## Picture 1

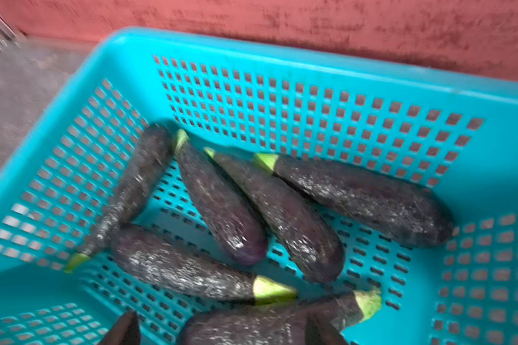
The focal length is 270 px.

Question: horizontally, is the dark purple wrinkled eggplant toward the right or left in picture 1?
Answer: right

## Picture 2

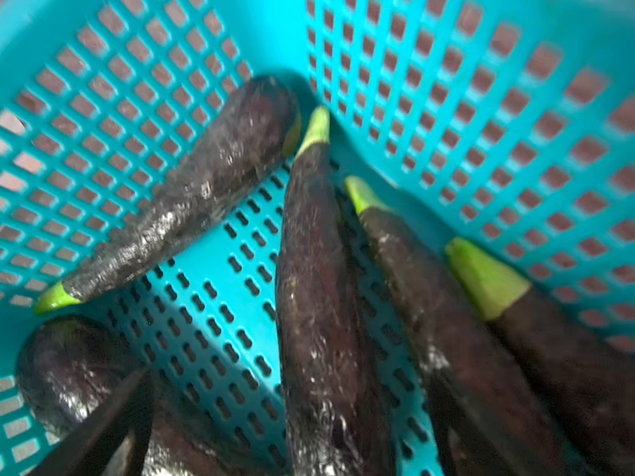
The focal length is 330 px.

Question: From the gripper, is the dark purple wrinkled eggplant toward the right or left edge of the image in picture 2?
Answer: right

